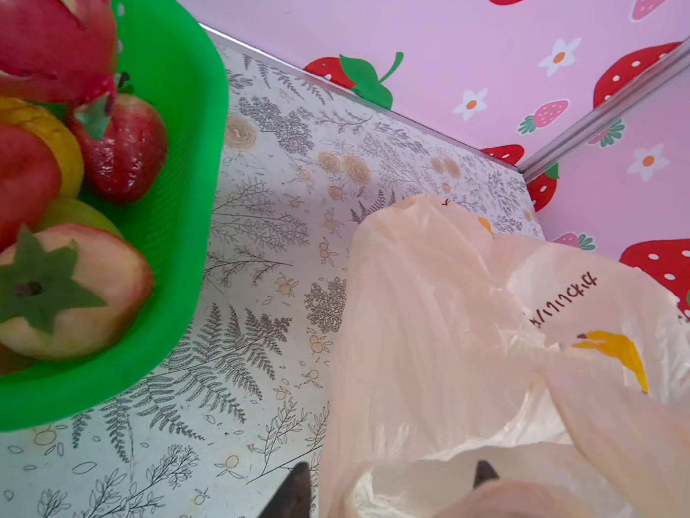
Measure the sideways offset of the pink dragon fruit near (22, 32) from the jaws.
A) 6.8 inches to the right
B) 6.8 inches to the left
B) 6.8 inches to the left
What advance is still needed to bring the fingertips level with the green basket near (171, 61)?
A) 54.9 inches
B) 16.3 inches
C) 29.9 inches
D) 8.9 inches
D) 8.9 inches
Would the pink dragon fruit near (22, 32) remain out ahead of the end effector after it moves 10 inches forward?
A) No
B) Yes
A) No
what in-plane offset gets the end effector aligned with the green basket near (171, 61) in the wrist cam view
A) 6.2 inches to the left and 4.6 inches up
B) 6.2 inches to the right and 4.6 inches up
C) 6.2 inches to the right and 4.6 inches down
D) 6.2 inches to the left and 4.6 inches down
A) 6.2 inches to the left and 4.6 inches up
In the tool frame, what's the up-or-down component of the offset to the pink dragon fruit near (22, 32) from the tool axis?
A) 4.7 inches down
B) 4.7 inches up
B) 4.7 inches up
